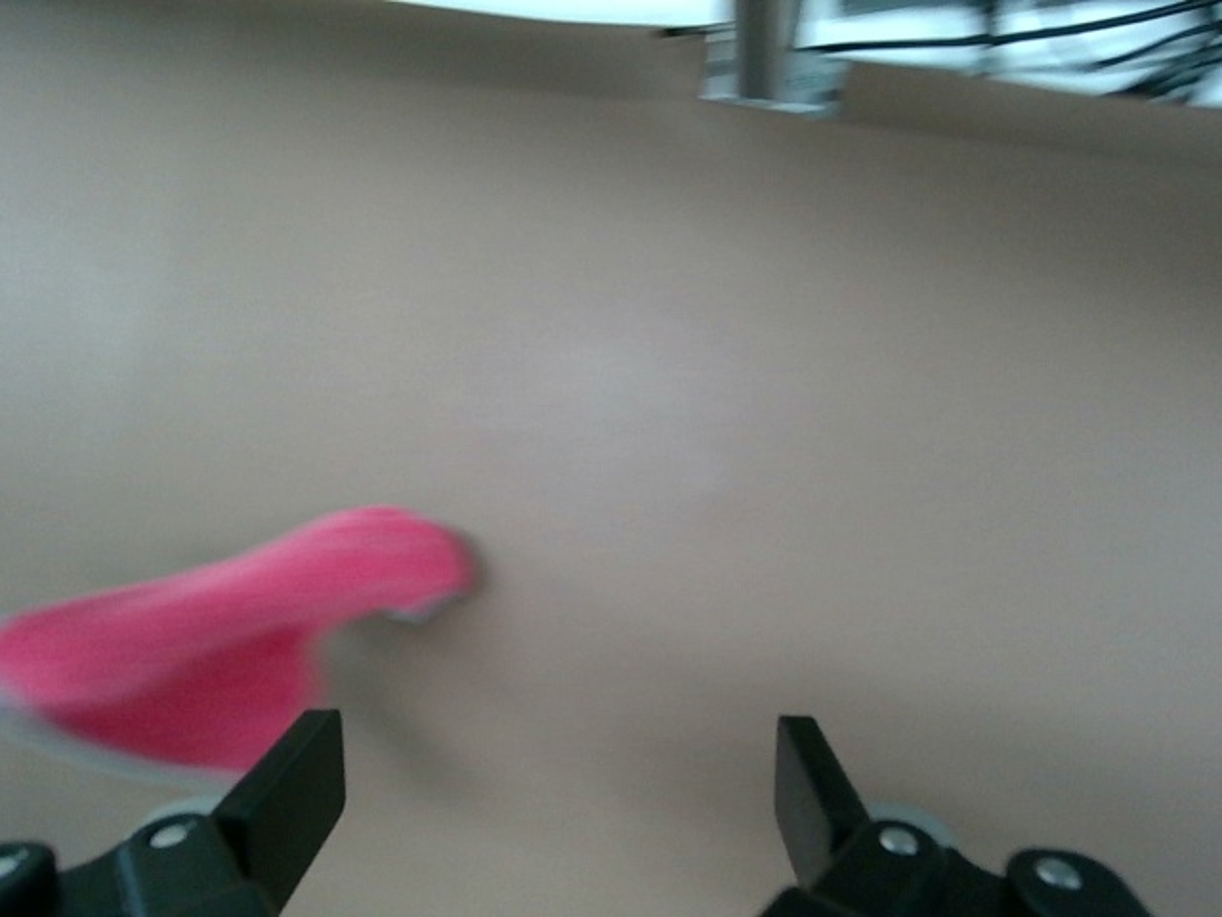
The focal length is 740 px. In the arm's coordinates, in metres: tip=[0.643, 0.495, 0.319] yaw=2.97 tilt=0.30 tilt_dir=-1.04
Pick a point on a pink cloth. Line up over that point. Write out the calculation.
Pink cloth: pixel (188, 667)
Where the gripper would land: (692, 606)
Gap right in the image ~ -0.268 m
Gap up in the image ~ -0.024 m
Image right, in the arm's axes = (cos(yaw), sin(yaw)) = (cos(2.97), sin(2.97)) = (-0.985, 0.171)
Image up, in the arm's axes = (-sin(yaw), cos(yaw)) = (-0.171, -0.985)
Move = gap right * image right + gap up * image up = -0.268 * (-0.985, 0.171) + (-0.024) * (-0.171, -0.985) = (0.268, -0.022) m
Target = tip + move = (0.643, 0.495) + (0.268, -0.022) = (0.911, 0.473) m
Length of the move = sqrt(0.268**2 + (-0.022)**2) = 0.269 m
Lined up before moving (within 0.02 m)? 0.269 >= 0.02, so no
